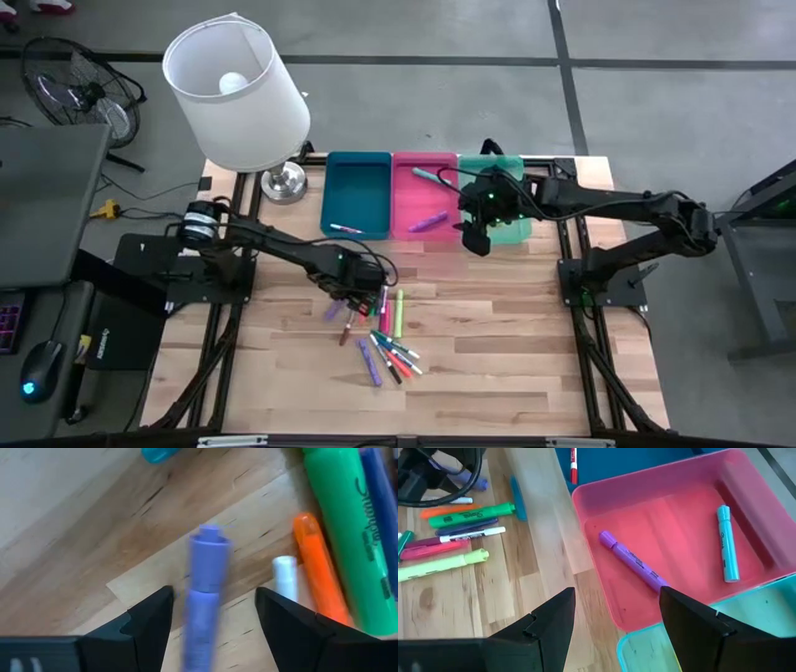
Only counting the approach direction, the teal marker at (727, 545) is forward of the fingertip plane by 18.3 centimeters.
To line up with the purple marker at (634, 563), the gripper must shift right.
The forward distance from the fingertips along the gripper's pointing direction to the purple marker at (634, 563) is 16.2 centimeters.
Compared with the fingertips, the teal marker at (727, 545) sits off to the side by 17.1 centimeters right.
